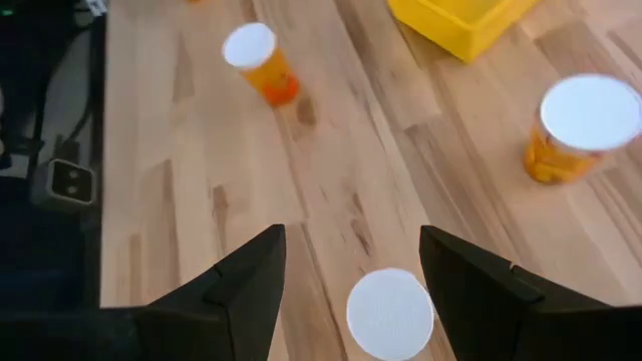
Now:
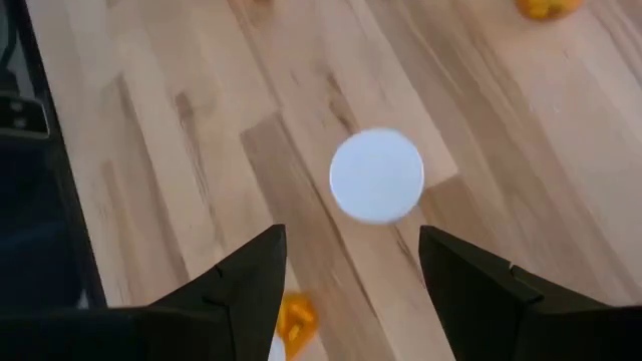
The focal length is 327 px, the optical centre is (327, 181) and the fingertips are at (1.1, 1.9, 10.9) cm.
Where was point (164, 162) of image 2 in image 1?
[189, 246]
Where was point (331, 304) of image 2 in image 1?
out of view
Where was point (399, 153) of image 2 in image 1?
[412, 299]
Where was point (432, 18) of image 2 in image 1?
[452, 164]
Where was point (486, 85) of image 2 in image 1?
[495, 230]
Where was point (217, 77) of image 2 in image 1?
[254, 179]
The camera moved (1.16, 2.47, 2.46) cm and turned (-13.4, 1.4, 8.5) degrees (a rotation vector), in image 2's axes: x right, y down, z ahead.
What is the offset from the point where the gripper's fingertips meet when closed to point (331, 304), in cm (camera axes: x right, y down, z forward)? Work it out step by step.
Same point in image 1: out of view, so can't triangulate
Depth by eye ≈ 22.2 cm
Right of the camera = (x − centre x) × depth / focal length = (331 − 327) × 22.2 / 327 = 0.3 cm
Down from the camera = (y − centre y) × depth / focal length = (304 − 181) × 22.2 / 327 = 8.4 cm
From the fingertips = (right, down, depth) − fingertips = (0.3, 8.4, 22.2) − (1.1, 1.9, 10.9) = (-0.8, 6.5, 11.3) cm
Would closing now pinch that exact spot? no
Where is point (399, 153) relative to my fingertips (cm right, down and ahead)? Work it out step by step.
Same point in image 1: (412, 299)
Lens distortion: small
With the camera's turn undone = (412, 299) rotated by (13.4, -1.4, -8.5) degrees = (410, 205)
Shift in y = 205 − 153 = 52 px
Pixels from centre = 205 − 181 = 24 px
Depth = (focal length × move down − pixels from centre × move ahead) / shift = (327 × 2.47 − 24 × 2.46) / 52 = (807.69 − 59.04) / 52 = 748.65 / 52 = 14.4 cm
Right of the camera = (x − centre x) × depth / focal length = (399 − 327) × 14.4 / 327 = 3.2 cm
Down from the camera = (y − centre y) × depth / focal length = (153 − 181) × 14.4 / 327 = -1.2 cm
From the fingertips = (right, down, depth) − fingertips = (3.2, -1.2, 14.4) − (1.1, 1.9, 10.9) = (2.1, -3.1, 3.5) cm
Would closing now pinch that exact spot? no
